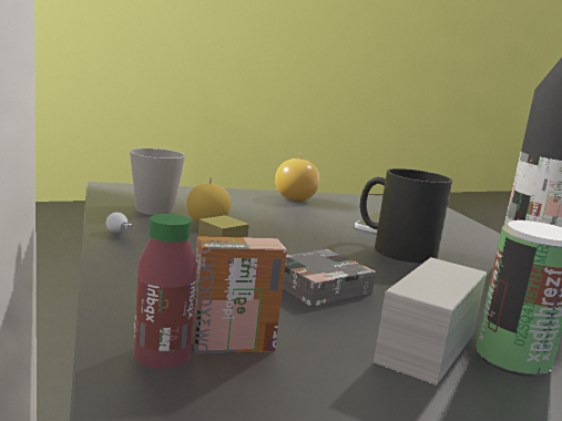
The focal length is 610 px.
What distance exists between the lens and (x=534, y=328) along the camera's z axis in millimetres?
496

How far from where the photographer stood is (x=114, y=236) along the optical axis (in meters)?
0.757

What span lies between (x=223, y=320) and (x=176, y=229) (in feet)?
0.297

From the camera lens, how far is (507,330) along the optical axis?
505 mm

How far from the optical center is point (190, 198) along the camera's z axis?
0.832m

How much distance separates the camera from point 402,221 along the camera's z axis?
2.553ft

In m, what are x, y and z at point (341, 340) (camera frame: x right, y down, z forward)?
(0.055, 0.117, 0.540)

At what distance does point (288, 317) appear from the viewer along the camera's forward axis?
0.576 meters

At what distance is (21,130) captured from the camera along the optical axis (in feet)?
2.657

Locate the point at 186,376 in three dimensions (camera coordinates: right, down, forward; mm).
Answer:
(-71, 124, 452)

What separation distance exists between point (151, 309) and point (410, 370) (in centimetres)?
21.2

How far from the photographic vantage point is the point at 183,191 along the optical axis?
1.035 meters

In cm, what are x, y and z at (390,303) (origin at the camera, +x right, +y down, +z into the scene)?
(8.9, 7.5, 48.7)

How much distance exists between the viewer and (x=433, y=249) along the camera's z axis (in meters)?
0.794

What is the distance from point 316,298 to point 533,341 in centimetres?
20.7
